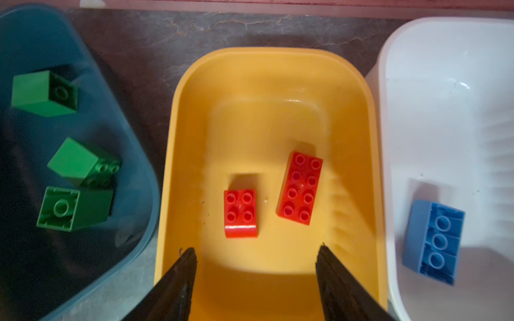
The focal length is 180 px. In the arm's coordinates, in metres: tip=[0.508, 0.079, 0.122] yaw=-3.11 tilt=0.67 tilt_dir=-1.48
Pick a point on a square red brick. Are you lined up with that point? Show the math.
Square red brick: pixel (240, 212)
Where the gripper would land if lowered straight down: (255, 229)
Error right in the image ≈ -0.015 m
Error up in the image ≈ 0.015 m
Image right, in the arm's axes = (cos(yaw), sin(yaw)) = (cos(-3.11), sin(-3.11)) = (-1.000, -0.032)
Image up, in the arm's axes = (-sin(yaw), cos(yaw)) = (0.032, -1.000)
Move = error right × image right + error up × image up = -0.015 × (-1.000, -0.032) + 0.015 × (0.032, -1.000) = (0.015, -0.015) m
Goal = tip + move = (0.508, 0.079) + (0.015, -0.015) = (0.523, 0.064) m
Distance to move = √(0.015² + (-0.015)²) = 0.021 m
Lined up (within 0.02 m)? 0.021 ≥ 0.02, so no
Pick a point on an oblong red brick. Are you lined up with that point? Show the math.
Oblong red brick: pixel (300, 187)
Where the gripper would land if lowered straight down: (255, 229)
Error right in the image ≈ 0.044 m
Error up in the image ≈ 0.038 m
Image right, in the arm's axes = (cos(yaw), sin(yaw)) = (cos(-3.11), sin(-3.11)) = (-1.000, -0.032)
Image up, in the arm's axes = (-sin(yaw), cos(yaw)) = (0.032, -1.000)
Move = error right × image right + error up × image up = 0.044 × (-1.000, -0.032) + 0.038 × (0.032, -1.000) = (-0.043, -0.039) m
Goal = tip + move = (0.508, 0.079) + (-0.043, -0.039) = (0.465, 0.040) m
Distance to move = √((-0.043)² + (-0.039)²) = 0.058 m
Lined up (within 0.02 m)? 0.058 ≥ 0.02, so no
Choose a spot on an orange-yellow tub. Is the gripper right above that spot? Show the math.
Orange-yellow tub: pixel (272, 52)
Where the gripper would land if lowered straight down: (255, 229)
Error right in the image ≈ 0.016 m
Error up in the image ≈ 0.142 m
Image right, in the arm's axes = (cos(yaw), sin(yaw)) = (cos(-3.11), sin(-3.11)) = (-1.000, -0.032)
Image up, in the arm's axes = (-sin(yaw), cos(yaw)) = (0.032, -1.000)
Move = error right × image right + error up × image up = 0.016 × (-1.000, -0.032) + 0.142 × (0.032, -1.000) = (-0.011, -0.143) m
Goal = tip + move = (0.508, 0.079) + (-0.011, -0.143) = (0.497, -0.064) m
Distance to move = √((-0.011)² + (-0.143)²) = 0.143 m
Lined up (within 0.02 m)? 0.143 ≥ 0.02, so no
